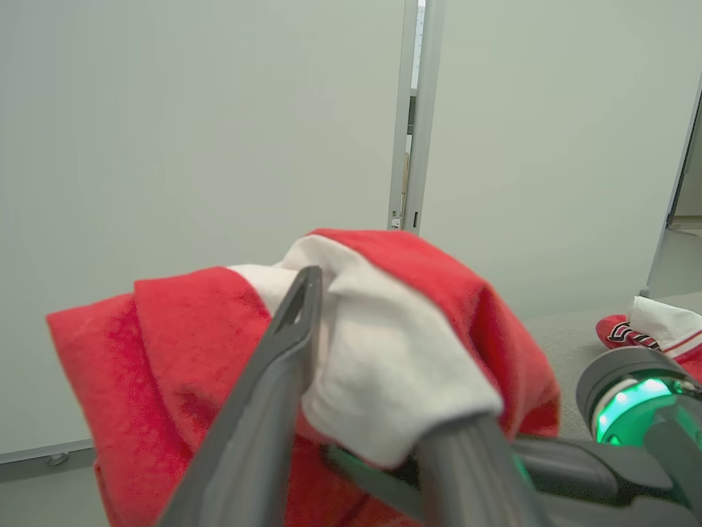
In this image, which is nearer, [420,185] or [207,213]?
[207,213]

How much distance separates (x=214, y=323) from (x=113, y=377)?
0.091ft

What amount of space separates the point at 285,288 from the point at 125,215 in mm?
630

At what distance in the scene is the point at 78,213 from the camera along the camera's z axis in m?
0.589

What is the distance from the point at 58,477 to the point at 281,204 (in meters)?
0.673

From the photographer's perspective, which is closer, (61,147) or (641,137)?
(61,147)

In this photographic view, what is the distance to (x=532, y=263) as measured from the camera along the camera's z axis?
3.397ft

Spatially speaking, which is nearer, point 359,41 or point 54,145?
point 54,145

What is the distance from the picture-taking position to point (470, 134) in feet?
2.755

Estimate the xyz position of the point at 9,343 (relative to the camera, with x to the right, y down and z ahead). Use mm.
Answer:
(-558, 131, 599)

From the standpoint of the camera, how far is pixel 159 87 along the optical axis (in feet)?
1.921

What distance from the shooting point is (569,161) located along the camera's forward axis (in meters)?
0.979

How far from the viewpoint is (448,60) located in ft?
2.520

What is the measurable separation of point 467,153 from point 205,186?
1.820 feet

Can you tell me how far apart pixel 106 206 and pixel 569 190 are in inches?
41.42

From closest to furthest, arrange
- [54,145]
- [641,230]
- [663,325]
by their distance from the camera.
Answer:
[663,325] < [54,145] < [641,230]

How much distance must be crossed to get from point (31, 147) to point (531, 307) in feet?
3.774

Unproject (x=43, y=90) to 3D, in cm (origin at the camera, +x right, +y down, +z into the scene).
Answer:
(-44.3, -24.9, 52.5)

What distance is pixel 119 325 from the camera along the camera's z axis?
9.9 centimetres

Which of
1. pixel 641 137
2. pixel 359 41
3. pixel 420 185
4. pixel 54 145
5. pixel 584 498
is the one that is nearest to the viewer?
pixel 584 498

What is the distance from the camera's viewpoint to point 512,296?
103.9cm

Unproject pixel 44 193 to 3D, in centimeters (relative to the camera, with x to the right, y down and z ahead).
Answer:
(-46.7, -10.7, 56.2)

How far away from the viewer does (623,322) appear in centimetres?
50.9
